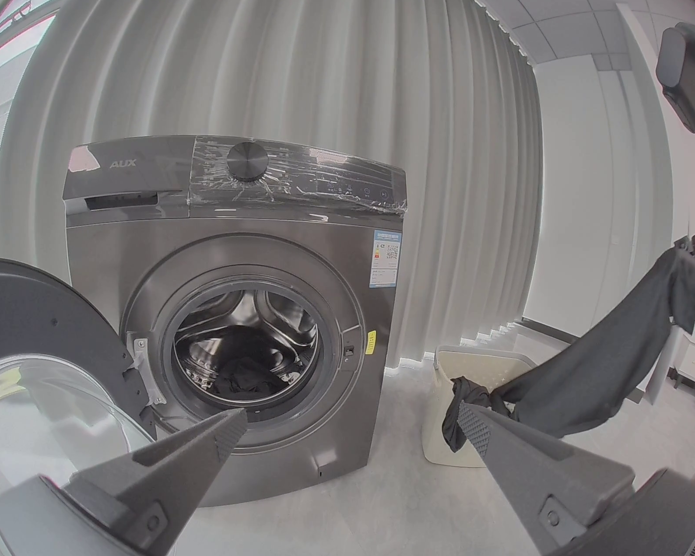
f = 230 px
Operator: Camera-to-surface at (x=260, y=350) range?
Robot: About 68 centimetres.
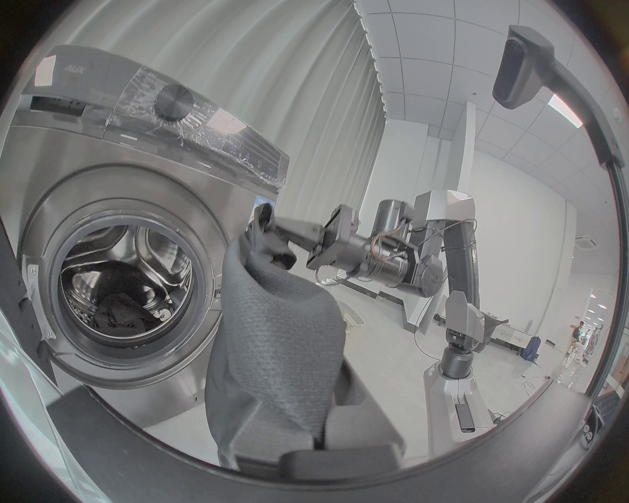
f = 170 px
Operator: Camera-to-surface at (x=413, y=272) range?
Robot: About 24 centimetres.
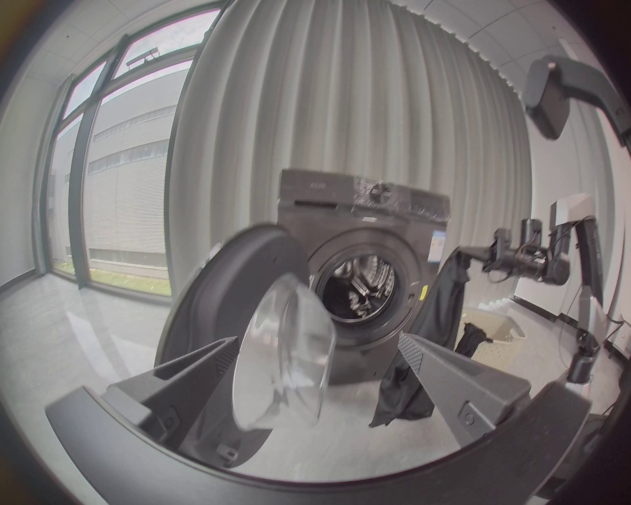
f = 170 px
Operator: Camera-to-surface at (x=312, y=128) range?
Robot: About 79 centimetres.
